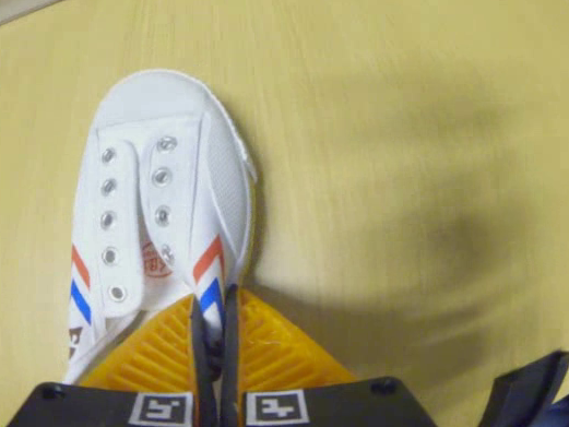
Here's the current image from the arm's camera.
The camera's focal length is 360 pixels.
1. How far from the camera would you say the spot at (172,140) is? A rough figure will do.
6 in
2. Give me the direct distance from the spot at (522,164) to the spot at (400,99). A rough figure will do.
3 in
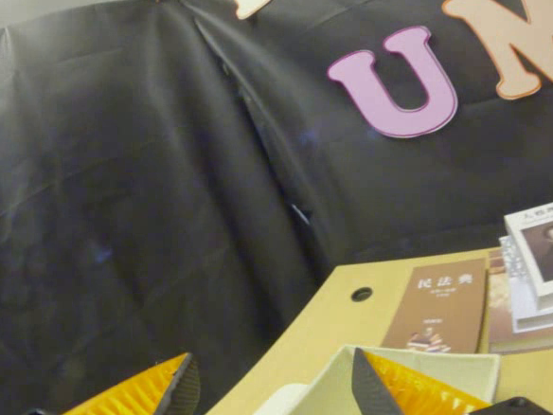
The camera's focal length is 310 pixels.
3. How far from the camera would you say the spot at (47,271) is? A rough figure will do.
21 in
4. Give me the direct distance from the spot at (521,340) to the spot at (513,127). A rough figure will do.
21 in
